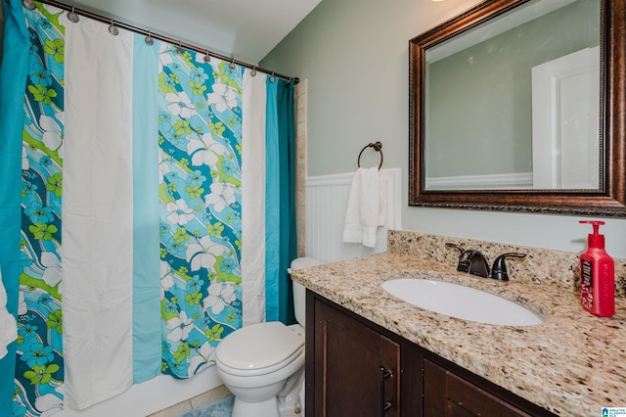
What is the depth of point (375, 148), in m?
1.340
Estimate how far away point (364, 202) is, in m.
1.302
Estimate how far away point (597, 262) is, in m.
0.625
